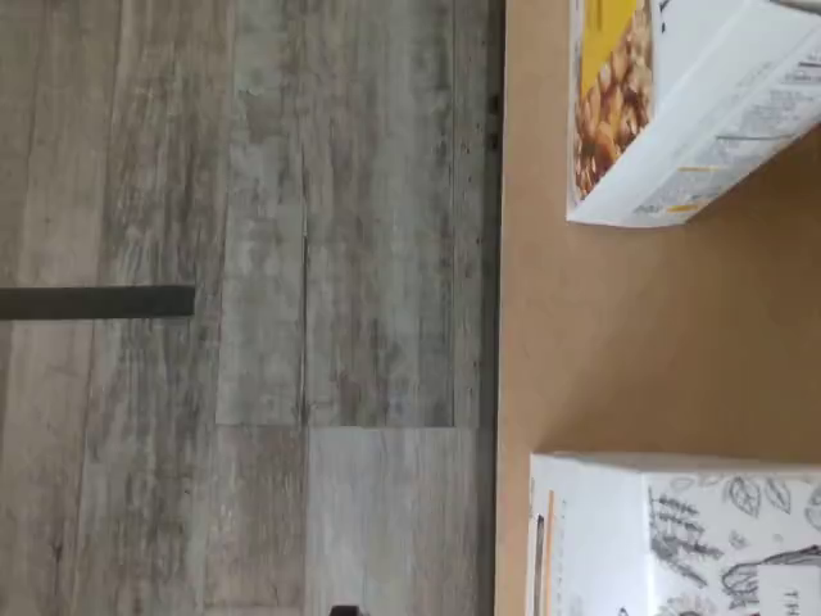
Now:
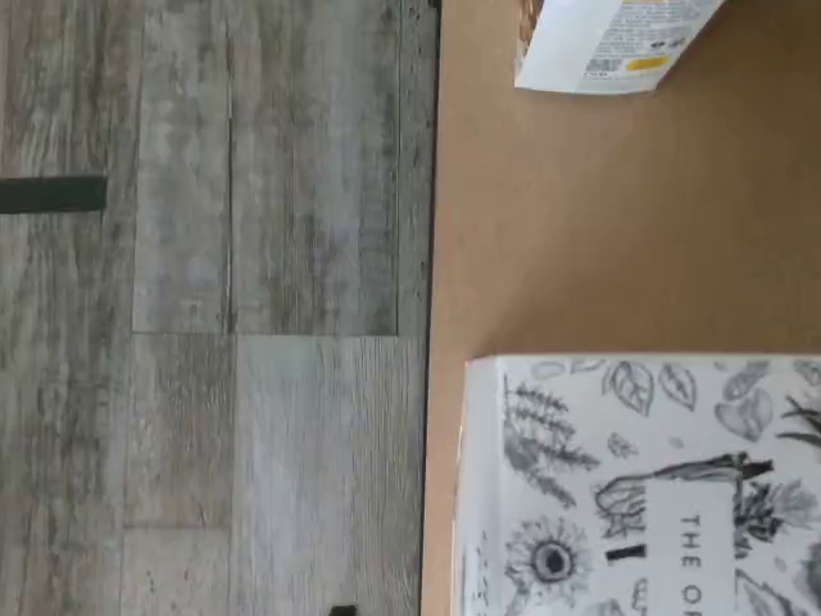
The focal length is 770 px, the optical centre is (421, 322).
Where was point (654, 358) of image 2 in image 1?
[759, 474]
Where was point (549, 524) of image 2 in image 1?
[689, 600]
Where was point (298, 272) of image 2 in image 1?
[364, 371]
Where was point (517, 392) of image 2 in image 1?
[660, 500]
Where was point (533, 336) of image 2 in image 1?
[587, 433]
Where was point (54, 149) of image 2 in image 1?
[147, 261]
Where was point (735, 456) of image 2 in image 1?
[819, 546]
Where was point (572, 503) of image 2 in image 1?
[705, 584]
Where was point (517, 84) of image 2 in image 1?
[569, 218]
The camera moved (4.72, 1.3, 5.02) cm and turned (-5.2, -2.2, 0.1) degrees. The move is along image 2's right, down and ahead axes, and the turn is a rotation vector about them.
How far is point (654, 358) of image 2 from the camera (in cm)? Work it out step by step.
Same point in image 1: (759, 474)
Lens distortion: small
Corrected for the turn = (759, 474) rotated by (5.2, 2.2, -0.1) degrees = (790, 404)
Shift in x = 790 − 654 = 136 px
Pixels from centre = 790 − 421 = 369 px
Depth = (focal length × move right − pixels from centre × move ahead) / shift = (770 × 4.72 − 369 × 5.02) / 136 = (3634.4 − 1852.38) / 136 = 1782.02 / 136 = 13.1 cm
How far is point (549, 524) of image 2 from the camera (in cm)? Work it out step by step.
Same point in image 1: (689, 600)
Lens distortion: small
Corrected for the turn = (689, 600) rotated by (5.2, 2.2, -0.1) degrees = (715, 526)
Shift in x = 715 − 549 = 166 px
Pixels from centre = 715 − 421 = 294 px
Depth = (focal length × move right − pixels from centre × move ahead) / shift = (770 × 4.72 − 294 × 5.02) / 166 = (3634.4 − 1475.88) / 166 = 2158.52 / 166 = 13.0 cm
